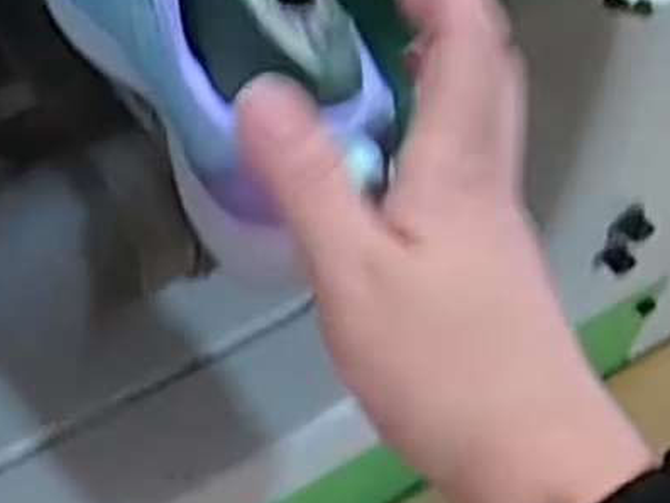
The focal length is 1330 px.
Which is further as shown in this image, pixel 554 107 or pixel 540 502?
pixel 554 107

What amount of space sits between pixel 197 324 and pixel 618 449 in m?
0.244

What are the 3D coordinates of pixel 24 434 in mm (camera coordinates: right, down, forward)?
(-120, 71, 506)

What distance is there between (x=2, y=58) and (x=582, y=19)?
25.9 cm

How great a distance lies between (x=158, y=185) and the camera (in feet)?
1.444

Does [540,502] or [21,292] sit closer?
[540,502]

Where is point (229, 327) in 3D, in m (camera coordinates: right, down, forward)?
(-0.043, 0.031, 0.539)

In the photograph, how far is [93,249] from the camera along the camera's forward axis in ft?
1.416

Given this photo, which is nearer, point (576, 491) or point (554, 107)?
point (576, 491)

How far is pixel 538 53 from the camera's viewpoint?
0.483 meters

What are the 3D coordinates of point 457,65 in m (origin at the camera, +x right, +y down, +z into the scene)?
(0.032, -0.050, 0.357)

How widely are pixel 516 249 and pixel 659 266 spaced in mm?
286

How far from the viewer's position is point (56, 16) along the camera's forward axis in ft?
1.516

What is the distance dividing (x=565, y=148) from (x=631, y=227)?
74 millimetres

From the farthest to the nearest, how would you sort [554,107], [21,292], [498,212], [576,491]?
1. [554,107]
2. [21,292]
3. [498,212]
4. [576,491]

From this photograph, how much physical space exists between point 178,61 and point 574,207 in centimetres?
19.5

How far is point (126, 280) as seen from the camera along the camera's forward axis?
444 mm

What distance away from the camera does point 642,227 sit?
0.553 metres

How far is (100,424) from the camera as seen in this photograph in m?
0.541

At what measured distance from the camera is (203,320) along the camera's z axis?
0.540 metres

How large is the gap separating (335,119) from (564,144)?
5.66 inches

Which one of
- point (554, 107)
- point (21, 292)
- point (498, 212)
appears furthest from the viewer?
point (554, 107)

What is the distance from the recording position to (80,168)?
0.443m
